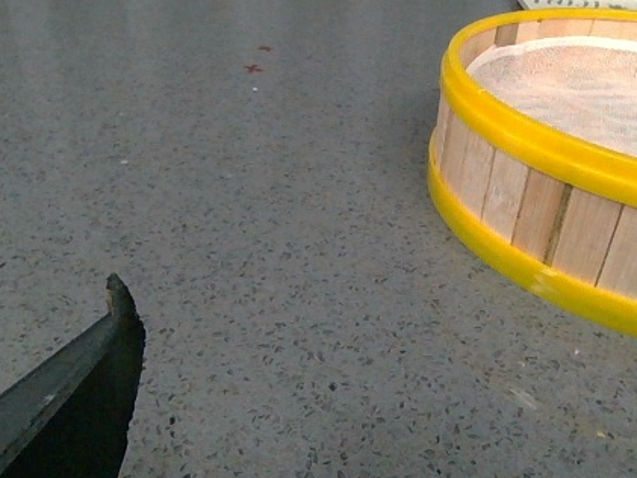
(1) Please check if the fingers are aligned to the steamer basket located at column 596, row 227 within 1.7 inches. Answer in JSON.
Solution: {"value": false}
(2) How far away along the pointing direction is the steamer basket from the gripper fingertips? [inches] Roughly is fine. Answer in JSON.
Solution: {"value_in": 4}
